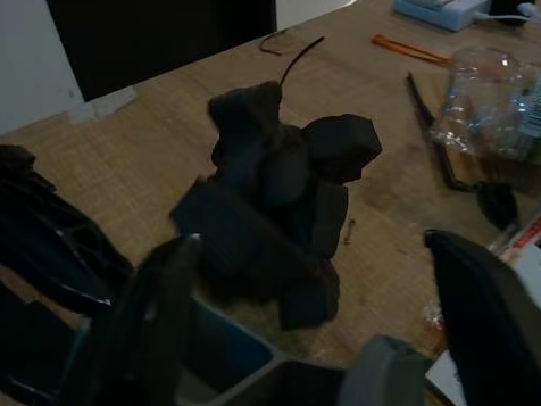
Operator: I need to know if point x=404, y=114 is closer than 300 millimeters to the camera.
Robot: No
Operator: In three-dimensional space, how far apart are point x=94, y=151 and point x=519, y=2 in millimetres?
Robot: Roughly 441 millimeters.
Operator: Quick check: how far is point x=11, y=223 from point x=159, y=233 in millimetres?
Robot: Estimated: 126 millimeters.
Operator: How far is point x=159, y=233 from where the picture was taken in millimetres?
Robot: The camera is 272 millimeters from point x=159, y=233.
